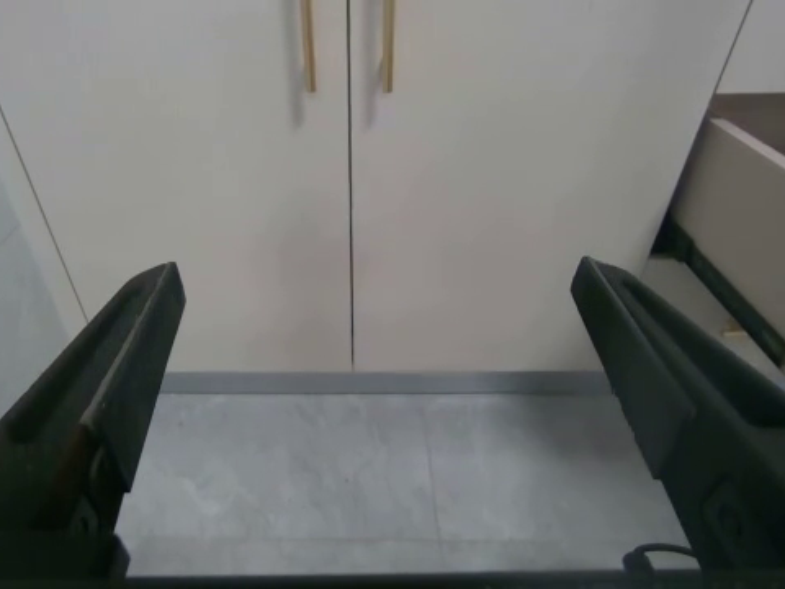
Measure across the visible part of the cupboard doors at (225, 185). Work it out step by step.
True span ≈ 39.8 cm
Edges: (33, 185), (349, 185)
Span in pixels = 349 − 33 = 316 px
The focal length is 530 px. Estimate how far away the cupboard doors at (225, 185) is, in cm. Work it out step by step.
Distance from the camera = focal length × true span ÷ span in pixels = 530 × 39.8 ÷ 316 = 66.8 cm
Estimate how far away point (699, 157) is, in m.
0.624
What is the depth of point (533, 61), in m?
0.560
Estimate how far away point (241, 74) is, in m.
0.575
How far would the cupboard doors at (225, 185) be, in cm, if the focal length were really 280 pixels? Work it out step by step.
Distance from the camera = focal length × true span ÷ span in pixels = 280 × 39.8 ÷ 316 = 35.3 cm
